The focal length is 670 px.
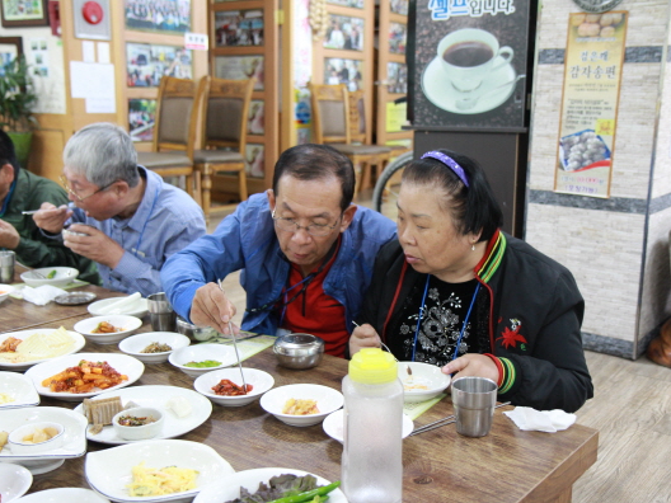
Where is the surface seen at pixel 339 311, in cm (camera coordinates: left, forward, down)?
(-1, 196, 18)

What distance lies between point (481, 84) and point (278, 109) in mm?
3734

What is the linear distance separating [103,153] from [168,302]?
28.5 inches

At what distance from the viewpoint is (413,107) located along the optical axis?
3816mm

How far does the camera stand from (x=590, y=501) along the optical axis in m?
2.11

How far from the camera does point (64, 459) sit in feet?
3.55

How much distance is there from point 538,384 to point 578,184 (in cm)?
209

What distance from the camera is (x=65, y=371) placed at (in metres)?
1.44

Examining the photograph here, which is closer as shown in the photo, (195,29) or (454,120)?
(454,120)

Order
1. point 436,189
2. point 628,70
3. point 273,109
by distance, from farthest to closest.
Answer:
point 273,109 → point 628,70 → point 436,189

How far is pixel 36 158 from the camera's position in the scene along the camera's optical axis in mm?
5329

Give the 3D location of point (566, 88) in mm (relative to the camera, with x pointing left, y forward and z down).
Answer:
(-1124, 3229, -796)

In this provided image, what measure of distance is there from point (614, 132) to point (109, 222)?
229cm

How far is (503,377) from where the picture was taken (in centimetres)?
138

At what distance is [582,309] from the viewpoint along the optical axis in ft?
5.18

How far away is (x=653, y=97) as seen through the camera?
2984 millimetres

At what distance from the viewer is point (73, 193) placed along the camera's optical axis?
2258mm

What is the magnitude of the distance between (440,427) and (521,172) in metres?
2.65

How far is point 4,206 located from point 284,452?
2.21m

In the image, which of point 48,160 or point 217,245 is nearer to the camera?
point 217,245

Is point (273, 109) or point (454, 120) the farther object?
point (273, 109)

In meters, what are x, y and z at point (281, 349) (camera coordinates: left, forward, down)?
(0.12, 1.51, 0.22)

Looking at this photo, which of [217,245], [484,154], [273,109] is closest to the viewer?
[217,245]
